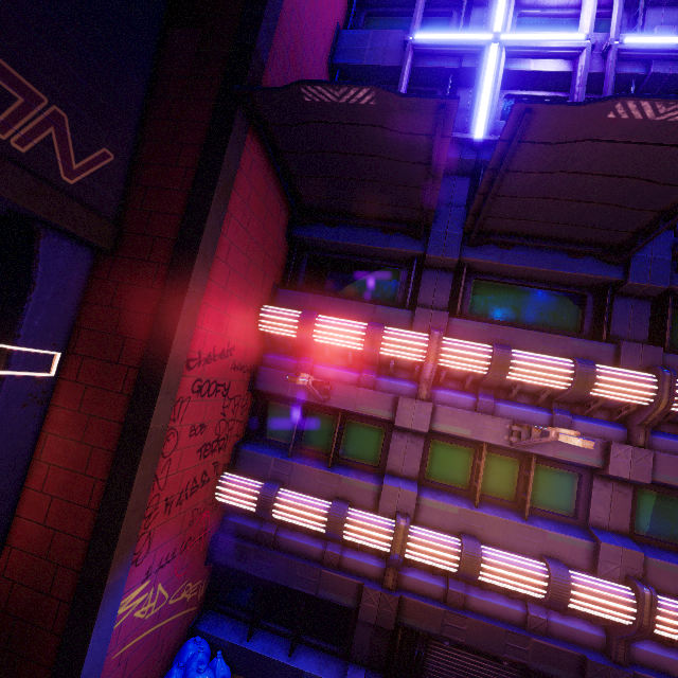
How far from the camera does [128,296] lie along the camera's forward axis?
6418mm

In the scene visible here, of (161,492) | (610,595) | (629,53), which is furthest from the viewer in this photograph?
(629,53)

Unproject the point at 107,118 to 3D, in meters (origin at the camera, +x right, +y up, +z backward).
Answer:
(-4.26, 4.07, -6.25)

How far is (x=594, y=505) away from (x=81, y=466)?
36.8 ft

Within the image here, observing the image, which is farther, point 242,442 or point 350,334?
point 242,442

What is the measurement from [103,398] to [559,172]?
31.9 ft

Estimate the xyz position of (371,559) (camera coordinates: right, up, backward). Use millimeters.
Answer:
(843, -5762, -8844)

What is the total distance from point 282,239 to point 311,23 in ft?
19.1

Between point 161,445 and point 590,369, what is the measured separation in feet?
30.4

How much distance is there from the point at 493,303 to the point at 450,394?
295 centimetres

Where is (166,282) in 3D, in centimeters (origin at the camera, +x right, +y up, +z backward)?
(-310, 102, -611)

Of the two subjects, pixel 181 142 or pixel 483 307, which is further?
pixel 483 307

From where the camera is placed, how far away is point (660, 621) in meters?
6.98

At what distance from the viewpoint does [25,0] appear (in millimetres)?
4812

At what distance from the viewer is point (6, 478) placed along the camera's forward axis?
230 inches

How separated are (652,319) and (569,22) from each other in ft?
31.9

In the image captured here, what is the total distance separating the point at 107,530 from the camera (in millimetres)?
5543

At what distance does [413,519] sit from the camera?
8.52m

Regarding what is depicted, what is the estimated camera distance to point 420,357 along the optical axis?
28.6 ft

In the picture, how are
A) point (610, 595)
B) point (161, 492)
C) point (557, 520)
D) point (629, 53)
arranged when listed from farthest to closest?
point (629, 53)
point (557, 520)
point (610, 595)
point (161, 492)

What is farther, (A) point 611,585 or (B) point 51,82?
(A) point 611,585

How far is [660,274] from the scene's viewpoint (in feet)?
27.5

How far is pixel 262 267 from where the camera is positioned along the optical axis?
29.8 ft
